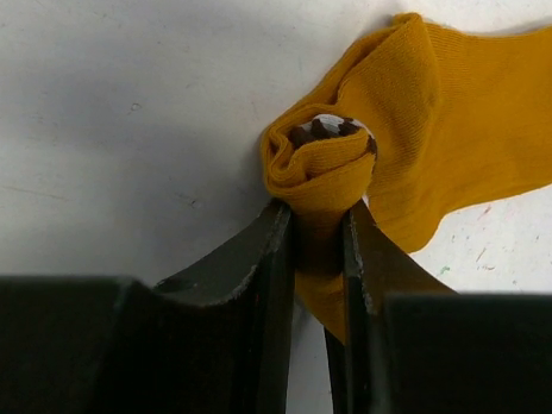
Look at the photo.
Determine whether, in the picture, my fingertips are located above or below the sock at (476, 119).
In the picture, the fingertips are below the sock at (476, 119).
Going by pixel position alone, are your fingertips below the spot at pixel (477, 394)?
No.
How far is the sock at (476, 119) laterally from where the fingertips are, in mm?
For the sock at (476, 119): 65 millimeters to the right.
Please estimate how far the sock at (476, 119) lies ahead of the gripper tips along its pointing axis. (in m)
It's 0.059 meters.
